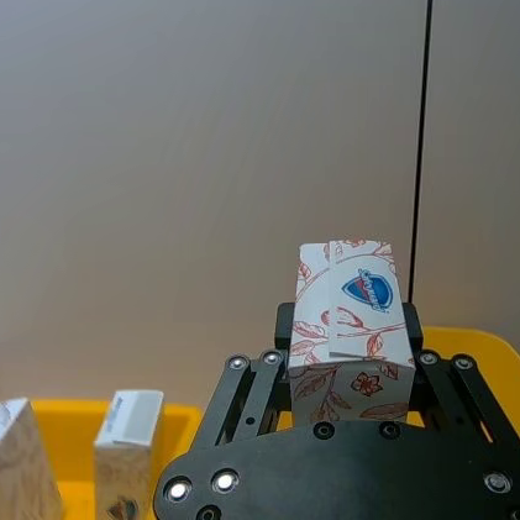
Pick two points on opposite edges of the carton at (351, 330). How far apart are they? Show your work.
Real size ≈ 3.5 cm
Opposite edges: (290, 333), (406, 328)
Size in pixels = √((406 - 290)² + (333 - 328)²) = 116 px
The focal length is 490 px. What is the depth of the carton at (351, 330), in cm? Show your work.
Depth = focal length × real size / size in pixels = 490 × 3.5 / 116 = 14.8 cm
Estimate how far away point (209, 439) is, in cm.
12.5
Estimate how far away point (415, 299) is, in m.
0.445
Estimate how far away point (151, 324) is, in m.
0.451
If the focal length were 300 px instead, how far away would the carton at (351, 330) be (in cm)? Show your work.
Depth = focal length × real size / size in pixels = 300 × 3.5 / 116 = 9.1 cm
